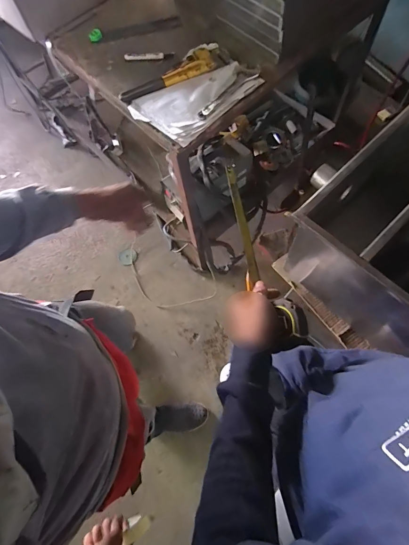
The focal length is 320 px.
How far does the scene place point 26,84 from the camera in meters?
1.655

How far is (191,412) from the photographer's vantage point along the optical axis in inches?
48.08

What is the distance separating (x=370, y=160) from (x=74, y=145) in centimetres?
157.2

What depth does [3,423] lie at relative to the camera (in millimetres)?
194

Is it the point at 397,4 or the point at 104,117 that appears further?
the point at 104,117

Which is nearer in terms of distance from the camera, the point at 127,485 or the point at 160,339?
the point at 127,485

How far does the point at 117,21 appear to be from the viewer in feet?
3.317

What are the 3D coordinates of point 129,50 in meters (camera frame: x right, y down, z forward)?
(-0.224, -0.667, 0.952)

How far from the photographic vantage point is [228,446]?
0.338 m

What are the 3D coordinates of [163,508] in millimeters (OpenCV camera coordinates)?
(-146, 850, 1141)

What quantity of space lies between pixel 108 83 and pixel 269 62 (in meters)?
0.447

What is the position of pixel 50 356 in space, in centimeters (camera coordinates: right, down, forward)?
(-17.0, 9.3, 35.2)

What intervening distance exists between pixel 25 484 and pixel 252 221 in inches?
48.94

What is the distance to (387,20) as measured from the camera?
1.198m

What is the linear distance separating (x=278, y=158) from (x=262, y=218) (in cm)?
26.9

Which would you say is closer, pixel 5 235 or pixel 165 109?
pixel 5 235

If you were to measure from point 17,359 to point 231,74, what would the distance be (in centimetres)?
85.8

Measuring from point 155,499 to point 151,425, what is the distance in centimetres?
55.3

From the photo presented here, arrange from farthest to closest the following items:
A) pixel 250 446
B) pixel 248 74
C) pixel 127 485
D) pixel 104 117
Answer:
pixel 104 117 > pixel 248 74 > pixel 127 485 > pixel 250 446

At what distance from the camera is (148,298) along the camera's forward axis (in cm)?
144.5

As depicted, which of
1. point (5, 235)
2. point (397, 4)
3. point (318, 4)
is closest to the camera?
point (5, 235)

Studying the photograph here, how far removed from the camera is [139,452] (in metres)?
0.505

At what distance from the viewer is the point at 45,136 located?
1.756m
